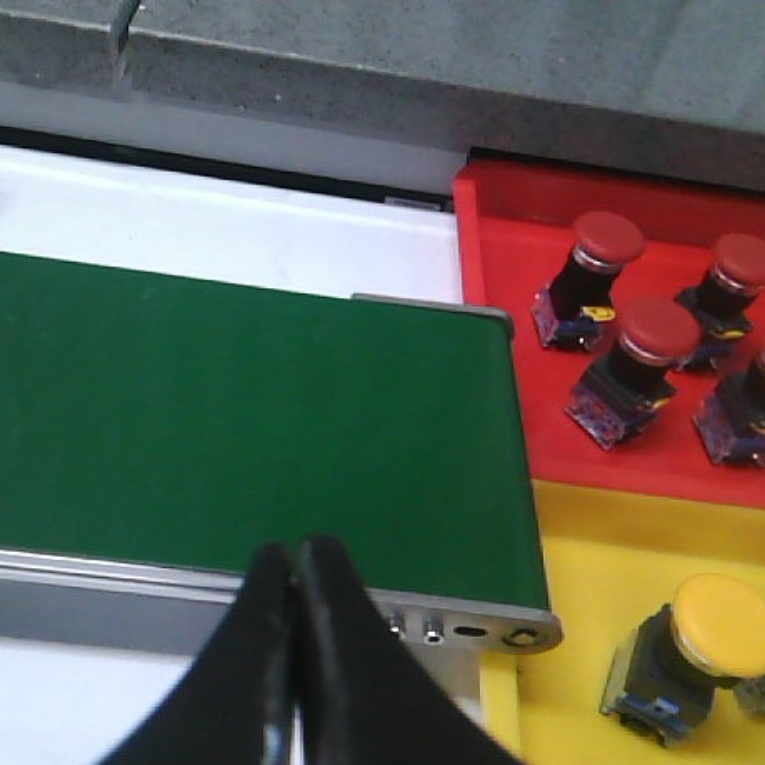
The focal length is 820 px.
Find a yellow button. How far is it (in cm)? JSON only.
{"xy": [727, 625], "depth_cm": 28.7}
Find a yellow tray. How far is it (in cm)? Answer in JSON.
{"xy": [620, 550], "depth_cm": 39.1}
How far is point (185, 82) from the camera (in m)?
0.497
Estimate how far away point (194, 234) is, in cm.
51.2
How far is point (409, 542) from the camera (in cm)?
30.5
